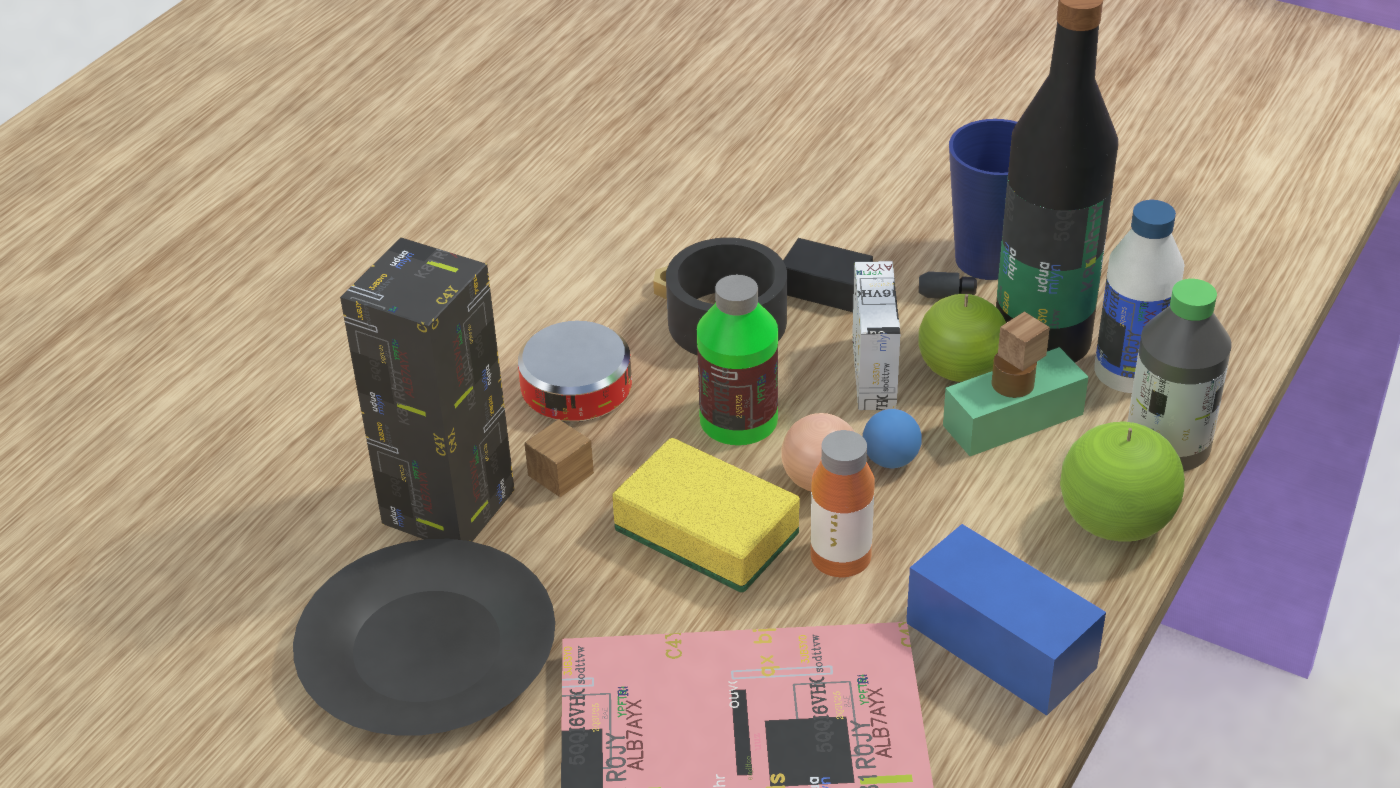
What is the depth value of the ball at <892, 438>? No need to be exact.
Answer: About 1.4m
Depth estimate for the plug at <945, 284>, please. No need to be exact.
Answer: About 1.6m
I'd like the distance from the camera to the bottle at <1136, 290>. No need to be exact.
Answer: About 1.5m
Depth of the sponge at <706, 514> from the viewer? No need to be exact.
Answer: About 1.4m
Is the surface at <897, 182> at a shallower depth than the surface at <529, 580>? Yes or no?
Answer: No
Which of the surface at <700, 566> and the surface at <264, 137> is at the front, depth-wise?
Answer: The surface at <700, 566>
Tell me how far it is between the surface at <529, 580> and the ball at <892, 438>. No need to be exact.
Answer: About 0.3m
